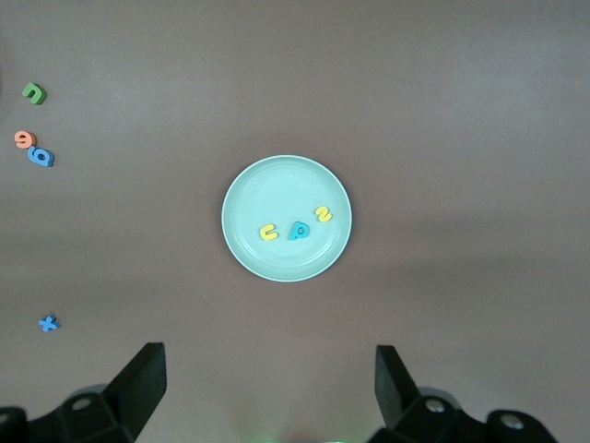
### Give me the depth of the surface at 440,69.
52.3cm

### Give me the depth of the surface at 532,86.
52.8cm

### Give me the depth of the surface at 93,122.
53.7cm

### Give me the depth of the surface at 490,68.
52.3cm

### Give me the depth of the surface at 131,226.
57.3cm

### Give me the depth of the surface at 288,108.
53.4cm

